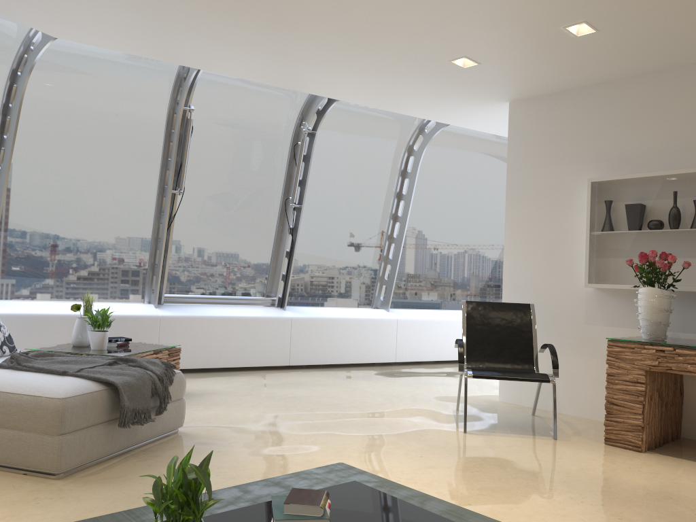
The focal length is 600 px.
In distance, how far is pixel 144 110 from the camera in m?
6.28

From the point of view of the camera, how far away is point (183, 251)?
22.6 feet

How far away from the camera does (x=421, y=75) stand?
527cm

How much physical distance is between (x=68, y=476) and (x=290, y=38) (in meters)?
3.33

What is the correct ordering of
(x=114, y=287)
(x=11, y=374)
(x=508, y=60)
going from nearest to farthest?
(x=11, y=374), (x=508, y=60), (x=114, y=287)

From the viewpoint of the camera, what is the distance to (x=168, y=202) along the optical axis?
250 inches

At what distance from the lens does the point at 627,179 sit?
486 centimetres

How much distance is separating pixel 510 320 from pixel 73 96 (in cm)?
468

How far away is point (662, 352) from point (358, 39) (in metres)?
3.09

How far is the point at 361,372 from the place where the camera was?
7230mm

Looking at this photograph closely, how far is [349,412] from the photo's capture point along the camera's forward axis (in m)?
4.97

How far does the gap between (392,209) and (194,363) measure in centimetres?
328

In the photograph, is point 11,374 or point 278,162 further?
point 278,162

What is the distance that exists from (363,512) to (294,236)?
515cm

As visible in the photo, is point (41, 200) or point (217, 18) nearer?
point (217, 18)

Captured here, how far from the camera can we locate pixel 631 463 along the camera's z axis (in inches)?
151

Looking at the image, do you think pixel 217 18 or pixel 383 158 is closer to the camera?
pixel 217 18

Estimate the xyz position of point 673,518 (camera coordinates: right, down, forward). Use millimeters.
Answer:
(1559, 1236, 2889)

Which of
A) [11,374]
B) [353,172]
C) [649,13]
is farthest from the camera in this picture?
[353,172]

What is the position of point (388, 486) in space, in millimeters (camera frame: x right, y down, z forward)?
(211, 1173, 3138)

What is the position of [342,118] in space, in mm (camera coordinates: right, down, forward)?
(-69, -1710, 7238)

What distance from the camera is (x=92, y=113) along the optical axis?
607 cm

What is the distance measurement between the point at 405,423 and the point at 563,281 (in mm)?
1962
